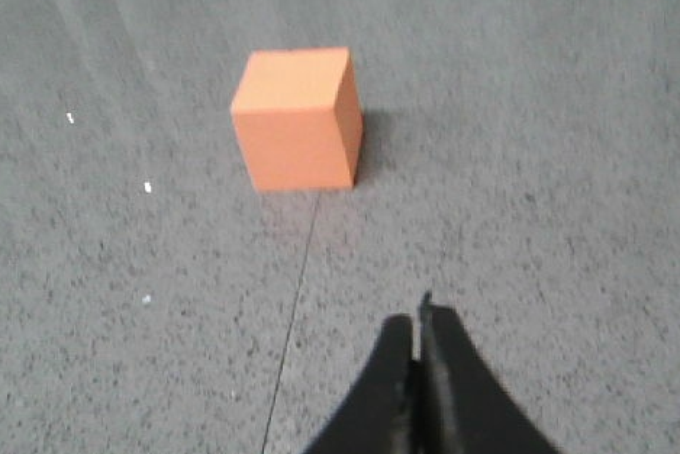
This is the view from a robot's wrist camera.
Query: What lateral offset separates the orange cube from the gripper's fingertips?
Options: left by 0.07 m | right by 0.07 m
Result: left by 0.07 m
